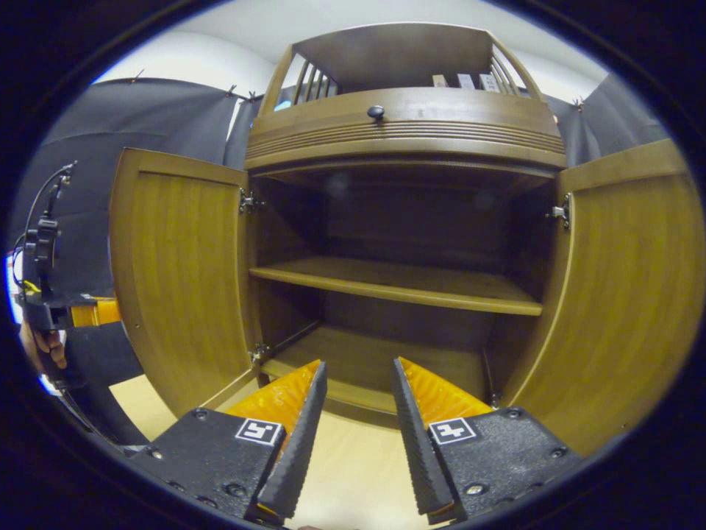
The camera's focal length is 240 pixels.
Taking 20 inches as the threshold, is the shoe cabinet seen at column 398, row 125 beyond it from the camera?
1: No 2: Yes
1
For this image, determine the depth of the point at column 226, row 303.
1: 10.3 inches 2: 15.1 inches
2
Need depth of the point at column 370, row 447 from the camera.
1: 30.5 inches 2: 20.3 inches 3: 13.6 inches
3
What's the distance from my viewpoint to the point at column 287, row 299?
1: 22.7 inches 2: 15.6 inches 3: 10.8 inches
1
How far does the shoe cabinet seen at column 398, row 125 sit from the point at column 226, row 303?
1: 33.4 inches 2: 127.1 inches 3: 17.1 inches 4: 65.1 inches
3
